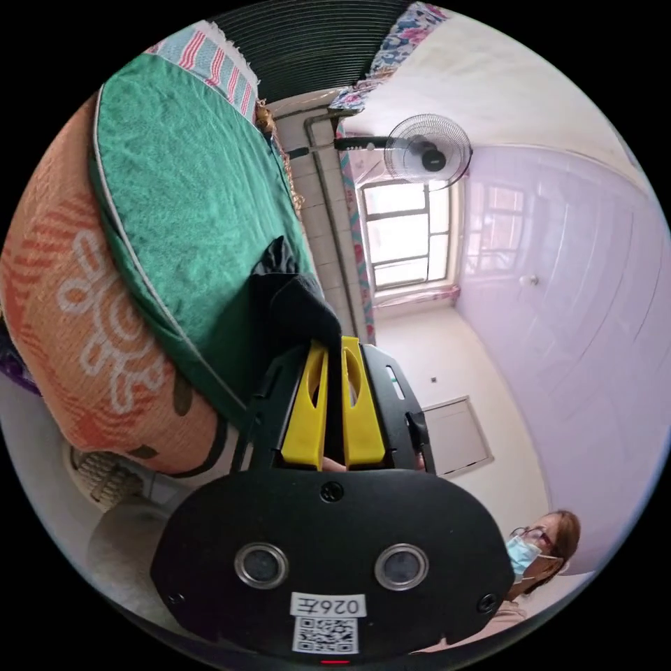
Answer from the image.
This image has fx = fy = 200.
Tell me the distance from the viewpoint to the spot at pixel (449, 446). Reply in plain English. Its depth is about 11.2ft.
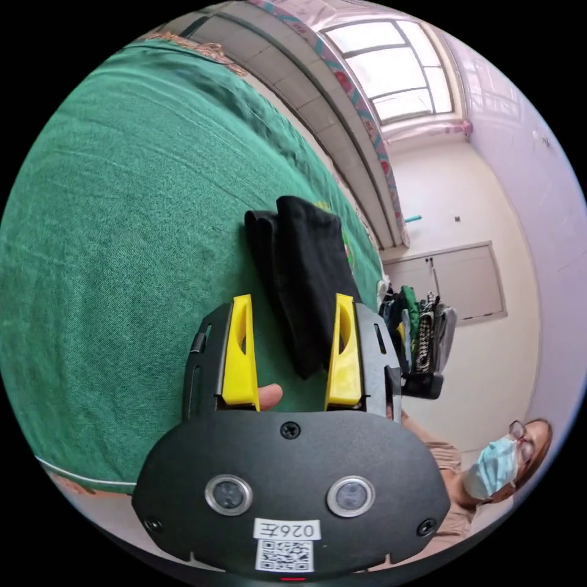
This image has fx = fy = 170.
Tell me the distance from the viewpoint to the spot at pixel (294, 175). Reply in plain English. Its depth is about 1.6ft.
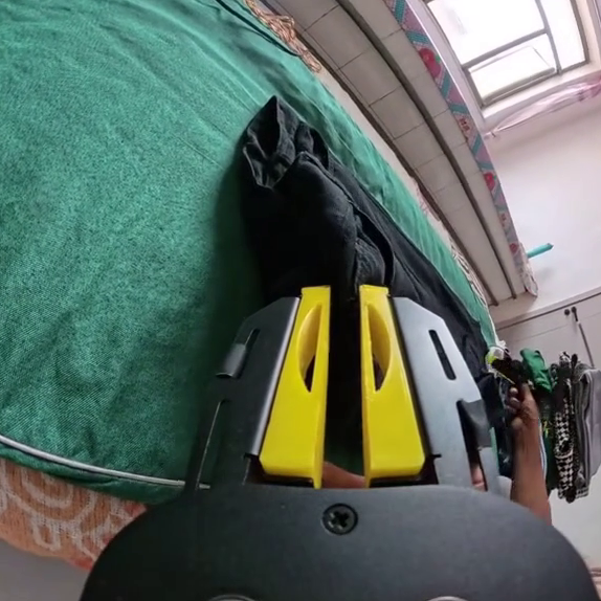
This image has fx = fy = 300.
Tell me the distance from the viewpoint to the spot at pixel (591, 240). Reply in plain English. Its depth is about 9.2ft.
